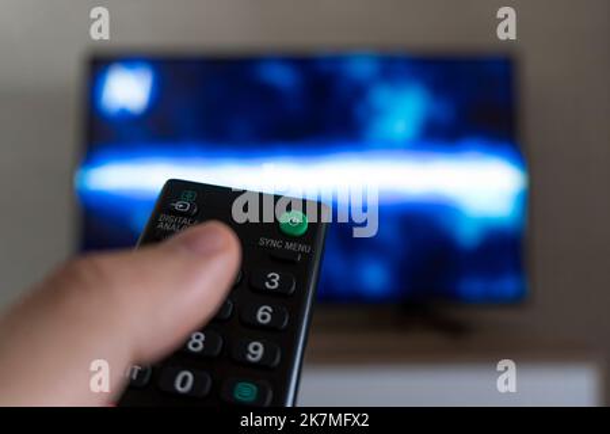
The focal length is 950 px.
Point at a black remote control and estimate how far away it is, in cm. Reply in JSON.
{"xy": [250, 307], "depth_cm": 26.0}
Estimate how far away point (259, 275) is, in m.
0.265
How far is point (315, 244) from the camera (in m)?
0.268
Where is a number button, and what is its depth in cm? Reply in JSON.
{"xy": [185, 381], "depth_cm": 25.0}
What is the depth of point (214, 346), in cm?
25.4
